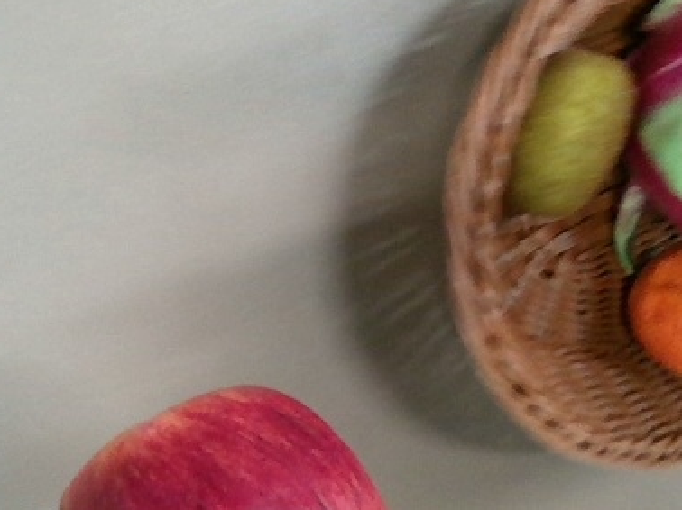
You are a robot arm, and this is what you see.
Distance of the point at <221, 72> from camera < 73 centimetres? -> yes
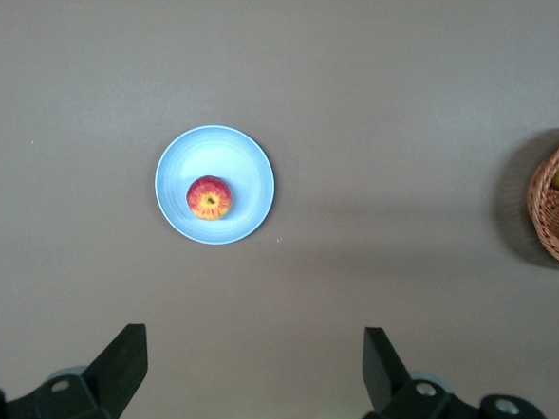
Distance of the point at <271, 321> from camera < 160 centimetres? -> yes
